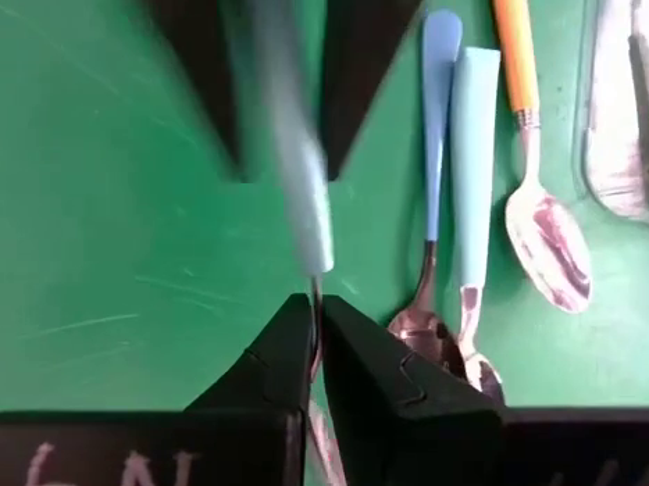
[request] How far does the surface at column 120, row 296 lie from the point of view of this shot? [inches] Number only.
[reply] 7
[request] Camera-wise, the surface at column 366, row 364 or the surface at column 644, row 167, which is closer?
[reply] surface at column 366, row 364
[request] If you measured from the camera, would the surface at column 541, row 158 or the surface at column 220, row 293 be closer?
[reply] surface at column 220, row 293
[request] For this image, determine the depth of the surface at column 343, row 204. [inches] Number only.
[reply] 8
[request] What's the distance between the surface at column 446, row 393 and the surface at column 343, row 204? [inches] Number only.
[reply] 6
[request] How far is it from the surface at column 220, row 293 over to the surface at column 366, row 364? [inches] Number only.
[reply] 5
